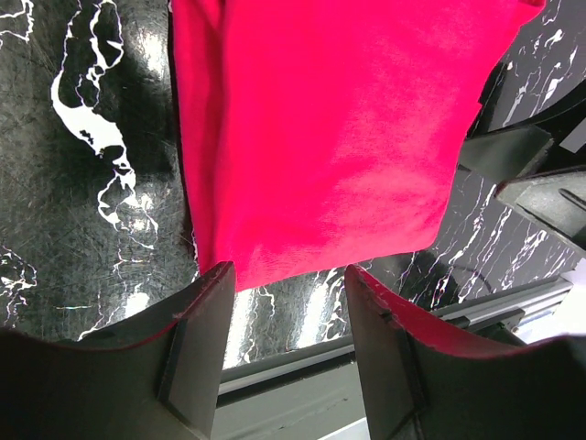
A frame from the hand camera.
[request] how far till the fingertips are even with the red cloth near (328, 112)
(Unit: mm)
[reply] 73 mm.
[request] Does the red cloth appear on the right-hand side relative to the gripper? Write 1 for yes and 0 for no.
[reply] 1
